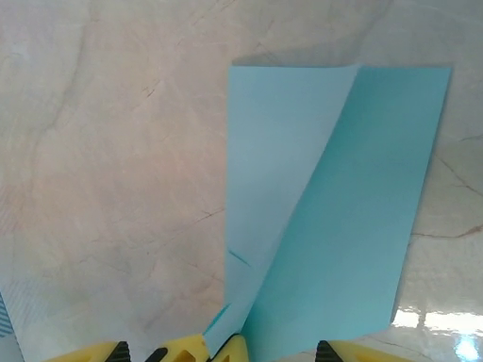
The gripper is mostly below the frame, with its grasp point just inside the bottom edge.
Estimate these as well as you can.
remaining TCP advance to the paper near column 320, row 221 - 80 millimeters
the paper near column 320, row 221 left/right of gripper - right
